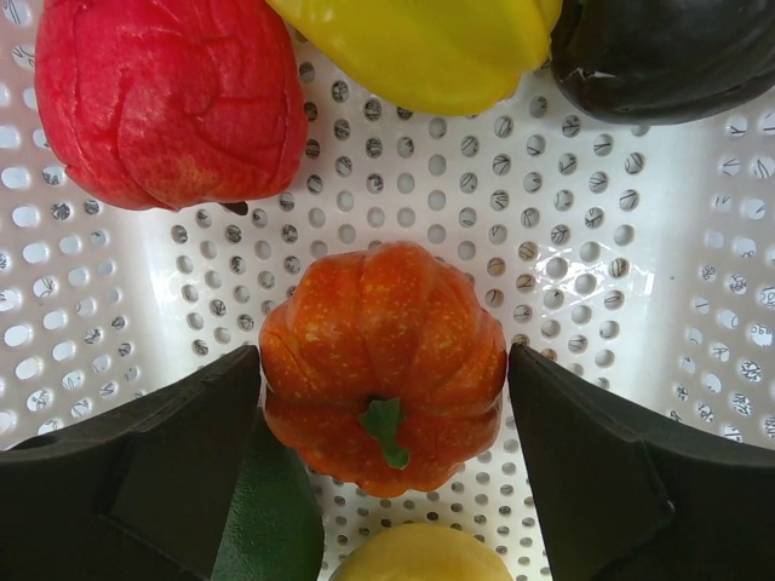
Using the usual image convention with the origin at the top-left corner, which has a greater row index: the orange pumpkin-like fruit at column 383, row 354 or the red fruit at column 171, row 103?
Answer: the orange pumpkin-like fruit
Wiping the photo from its right edge toward its left edge, which gets reached sooner, the orange pumpkin-like fruit at column 383, row 354 or the red fruit at column 171, row 103?
Answer: the orange pumpkin-like fruit
If the photo is cropped starting at the upper edge, would the orange pumpkin-like fruit at column 383, row 354 be removed before the red fruit at column 171, row 103?
Answer: no
If the robot grabbed the red fruit at column 171, row 103 when it meant to grab the orange pumpkin-like fruit at column 383, row 354, did it err to the right or left?
Answer: left
